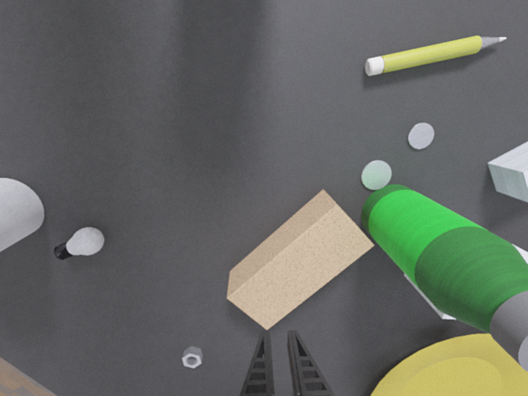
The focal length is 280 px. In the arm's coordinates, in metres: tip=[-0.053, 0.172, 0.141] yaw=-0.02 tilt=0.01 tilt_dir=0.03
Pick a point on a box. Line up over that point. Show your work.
Box: pixel (296, 261)
Spot straight below the gripper: (270, 267)
Gap right in the picture ≈ 0.019 m
Gap up in the picture ≈ 0.004 m
Picture right, in the arm's axes = (cos(yaw), sin(yaw)) = (cos(-0.02), sin(-0.02)) = (1.000, -0.020)
Picture up, in the arm's axes = (-sin(yaw), cos(yaw)) = (0.020, 1.000)
Move = gap right * picture right + gap up * picture up = 0.019 * (1.000, -0.020) + 0.004 * (0.020, 1.000) = (0.019, 0.004) m
Target = tip + move = (-0.053, 0.172) + (0.019, 0.004) = (-0.034, 0.176) m
Length of the move = sqrt(0.019^2 + 0.004^2) = 0.019 m
Lined up to begin with (within 0.02 m)? 0.019 < 0.02, so yes
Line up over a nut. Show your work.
Nut: pixel (192, 360)
Spot straight below the gripper: (270, 267)
Gap right in the picture ≈ -0.072 m
Gap up in the picture ≈ -0.122 m
Picture right, in the arm's axes = (cos(yaw), sin(yaw)) = (cos(-0.02), sin(-0.02)) = (1.000, -0.020)
Picture up, in the arm's axes = (-sin(yaw), cos(yaw)) = (0.020, 1.000)
Move = gap right * picture right + gap up * picture up = -0.072 * (1.000, -0.020) + (-0.122) * (0.020, 1.000) = (-0.074, -0.121) m
Target = tip + move = (-0.053, 0.172) + (-0.074, -0.121) = (-0.127, 0.051) m
Length of the move = sqrt((-0.074)^2 + (-0.121)^2) = 0.142 m
Lined up to begin with (within 0.02 m)? 0.142 >= 0.02, so no
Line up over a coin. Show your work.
Coin: pixel (376, 174)
Spot straight below the gripper: (270, 267)
Gap right in the picture ≈ 0.084 m
Gap up in the picture ≈ 0.057 m
Picture right, in the arm's axes = (cos(yaw), sin(yaw)) = (cos(-0.02), sin(-0.02)) = (1.000, -0.020)
Picture up, in the arm's axes = (-sin(yaw), cos(yaw)) = (0.020, 1.000)
Move = gap right * picture right + gap up * picture up = 0.084 * (1.000, -0.020) + 0.057 * (0.020, 1.000) = (0.085, 0.055) m
Target = tip + move = (-0.053, 0.172) + (0.085, 0.055) = (0.032, 0.227) m
Length of the move = sqrt(0.085^2 + 0.055^2) = 0.101 m
Lined up to begin with (within 0.02 m)? 0.101 >= 0.02, so no
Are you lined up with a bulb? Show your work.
Bulb: pixel (81, 243)
Spot straight below the gripper: (270, 267)
Gap right in the picture ≈ -0.136 m
Gap up in the picture ≈ 0.013 m
Picture right, in the arm's axes = (cos(yaw), sin(yaw)) = (cos(-0.02), sin(-0.02)) = (1.000, -0.020)
Picture up, in the arm's axes = (-sin(yaw), cos(yaw)) = (0.020, 1.000)
Move = gap right * picture right + gap up * picture up = -0.136 * (1.000, -0.020) + 0.013 * (0.020, 1.000) = (-0.136, 0.016) m
Target = tip + move = (-0.053, 0.172) + (-0.136, 0.016) = (-0.189, 0.188) m
Length of the move = sqrt((-0.136)^2 + 0.016^2) = 0.137 m
Lined up (within 0.02 m)? 0.137 >= 0.02, so no
